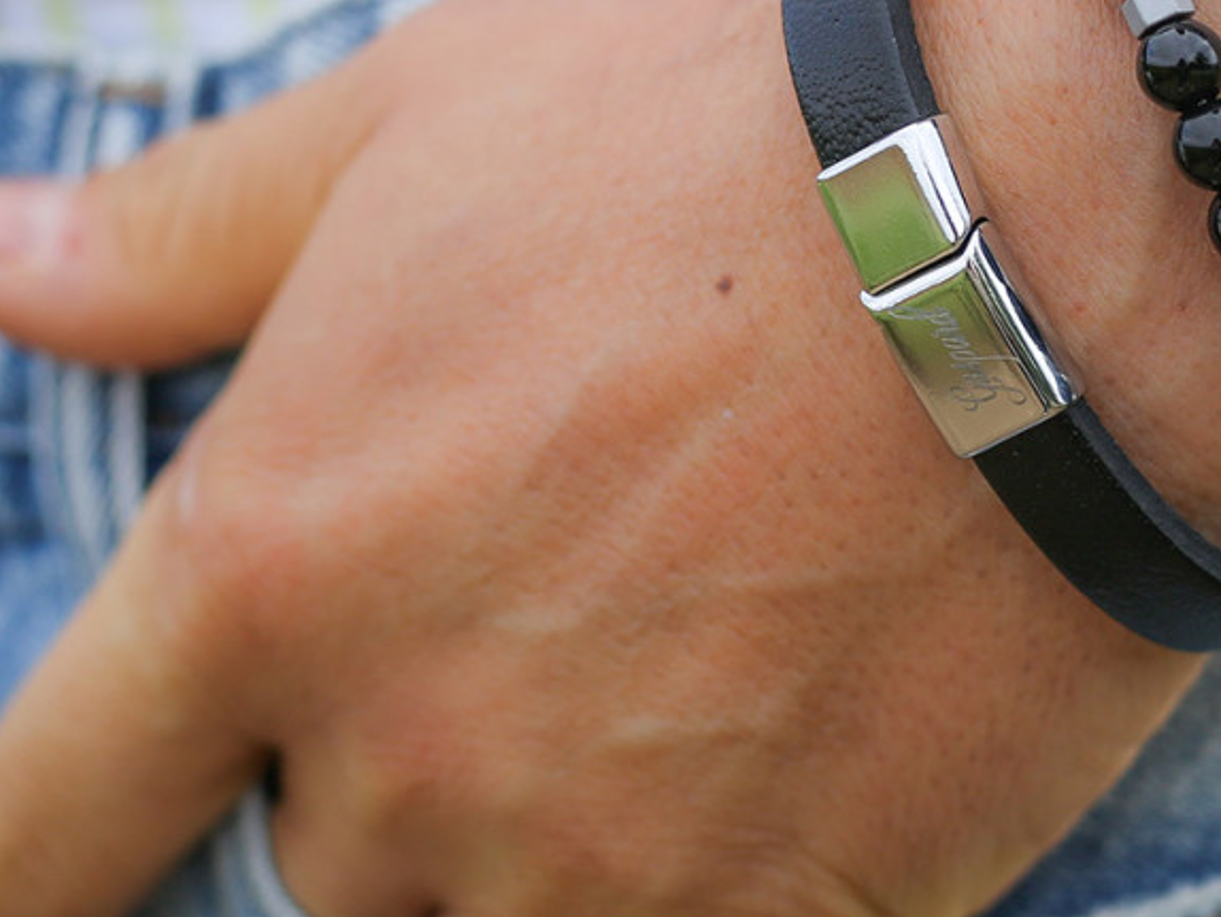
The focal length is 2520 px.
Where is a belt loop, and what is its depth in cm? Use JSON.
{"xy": [101, 396], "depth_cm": 21.7}
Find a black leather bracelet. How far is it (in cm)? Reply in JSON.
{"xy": [973, 294], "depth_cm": 17.4}
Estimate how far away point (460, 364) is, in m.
0.191
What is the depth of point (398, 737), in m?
0.192
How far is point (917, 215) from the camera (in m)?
0.176
